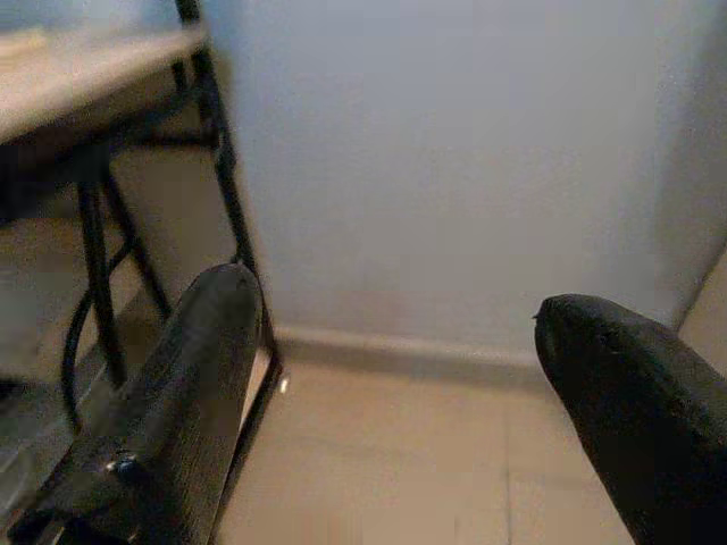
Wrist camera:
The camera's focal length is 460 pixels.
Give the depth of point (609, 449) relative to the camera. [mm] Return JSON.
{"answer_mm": 77}

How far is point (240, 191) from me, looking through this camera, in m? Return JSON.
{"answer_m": 0.756}

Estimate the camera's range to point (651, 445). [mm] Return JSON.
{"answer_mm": 67}

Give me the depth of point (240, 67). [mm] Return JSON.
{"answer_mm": 627}

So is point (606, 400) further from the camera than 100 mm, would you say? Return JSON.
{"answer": false}

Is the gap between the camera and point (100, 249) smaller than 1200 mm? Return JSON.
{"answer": true}

